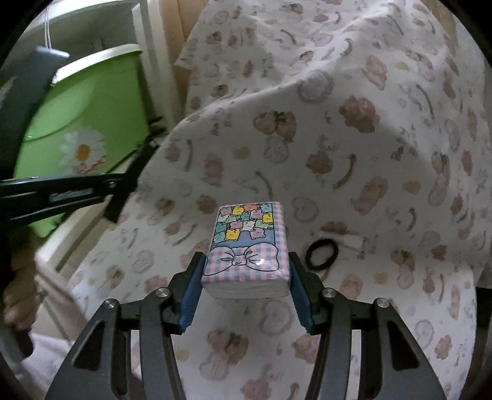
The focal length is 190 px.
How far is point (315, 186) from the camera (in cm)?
17.5
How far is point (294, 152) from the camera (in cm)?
16.0
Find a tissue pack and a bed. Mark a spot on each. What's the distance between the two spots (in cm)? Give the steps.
Tissue pack: pixel (247, 246), depth ≈ 11.2 cm
Bed: pixel (384, 160), depth ≈ 12.2 cm
Offset in the image plane ≈ 13.0 cm
Depth offset = 12.2 − 11.2 = 1.0 cm
Straight-line distance = √(offset in the image plane² + depth offset²) = √(13.0² + 1.0²) = 13.0 cm
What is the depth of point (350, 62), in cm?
10.7
